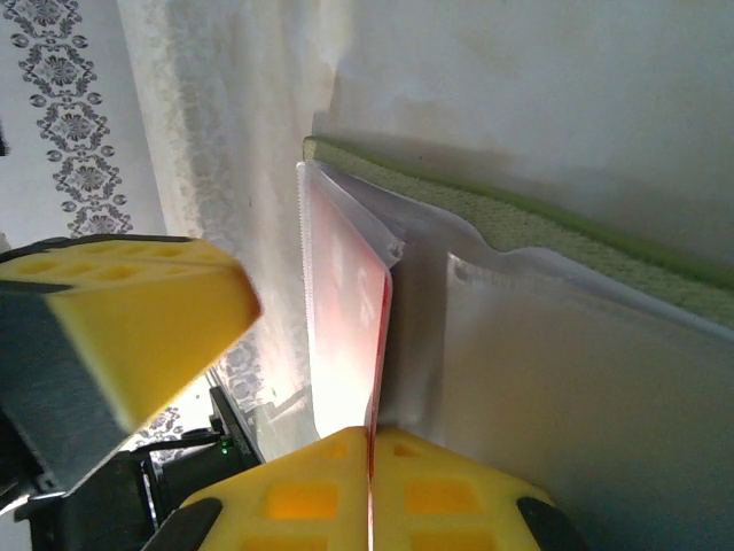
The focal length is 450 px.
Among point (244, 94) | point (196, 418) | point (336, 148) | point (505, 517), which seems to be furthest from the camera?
point (196, 418)

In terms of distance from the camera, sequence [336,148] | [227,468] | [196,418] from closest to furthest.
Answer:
[336,148], [227,468], [196,418]

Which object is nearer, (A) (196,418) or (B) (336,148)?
(B) (336,148)

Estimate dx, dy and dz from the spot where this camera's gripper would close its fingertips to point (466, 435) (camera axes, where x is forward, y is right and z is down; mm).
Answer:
(5, 21, -1)

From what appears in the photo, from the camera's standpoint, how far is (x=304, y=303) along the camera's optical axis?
0.172m

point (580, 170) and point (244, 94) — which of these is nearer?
point (580, 170)

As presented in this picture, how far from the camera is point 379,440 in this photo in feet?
0.272

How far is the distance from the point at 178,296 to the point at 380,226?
0.048 metres

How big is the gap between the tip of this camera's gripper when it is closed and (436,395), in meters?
0.020

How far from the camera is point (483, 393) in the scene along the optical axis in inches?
3.53

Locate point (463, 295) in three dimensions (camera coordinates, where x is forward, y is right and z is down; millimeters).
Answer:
(88, 19, 3)

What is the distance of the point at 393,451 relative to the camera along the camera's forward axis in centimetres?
8.0

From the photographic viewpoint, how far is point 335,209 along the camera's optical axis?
0.114 m

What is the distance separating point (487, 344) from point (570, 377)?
18 mm

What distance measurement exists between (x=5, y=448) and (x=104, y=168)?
0.516 m

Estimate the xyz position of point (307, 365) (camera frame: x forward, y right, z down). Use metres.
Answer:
(0.185, -0.024, 0.035)

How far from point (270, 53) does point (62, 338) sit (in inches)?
4.11

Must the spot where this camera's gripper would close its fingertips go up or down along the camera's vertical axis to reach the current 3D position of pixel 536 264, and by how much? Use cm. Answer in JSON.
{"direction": "up", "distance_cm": 3.8}

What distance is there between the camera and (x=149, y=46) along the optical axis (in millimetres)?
349

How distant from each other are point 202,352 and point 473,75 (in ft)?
0.266

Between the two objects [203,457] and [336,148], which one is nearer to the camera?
[336,148]

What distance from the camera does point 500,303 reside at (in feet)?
0.263

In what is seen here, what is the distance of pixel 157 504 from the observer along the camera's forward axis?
0.337 meters

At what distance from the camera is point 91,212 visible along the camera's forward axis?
21.76 inches

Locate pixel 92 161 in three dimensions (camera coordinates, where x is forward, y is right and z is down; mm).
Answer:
(538, -331, -143)

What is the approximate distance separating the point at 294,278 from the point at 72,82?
50.5 centimetres

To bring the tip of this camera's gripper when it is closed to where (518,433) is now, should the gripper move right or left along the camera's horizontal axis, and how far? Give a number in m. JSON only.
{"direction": "right", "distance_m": 0.028}
